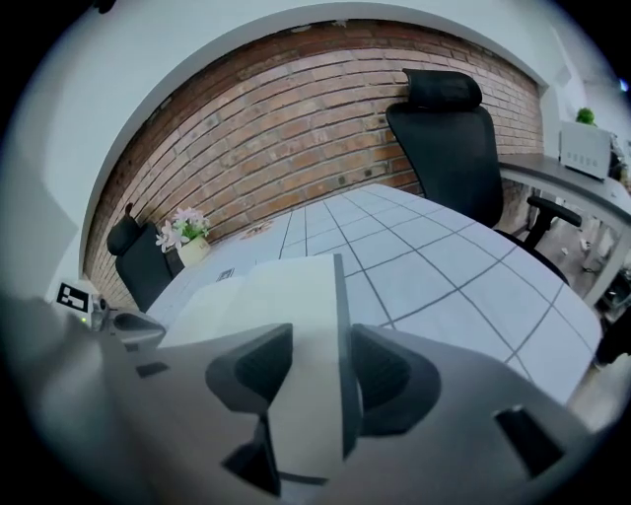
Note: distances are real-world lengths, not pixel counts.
A straight line from the point at (370, 373) to the point at (282, 250) would be 24.7 centimeters long.
The estimated depth of the point at (256, 303) from the camera is 15.3 centimeters.
Comparing the point at (363, 115) with the point at (358, 259), the nearer to the camera is the point at (358, 259).
Of the pair the point at (370, 373) and the point at (282, 250), the one farther out is the point at (282, 250).
Between the point at (206, 282) and the point at (346, 285), the nearer to the camera turns out to be the point at (346, 285).
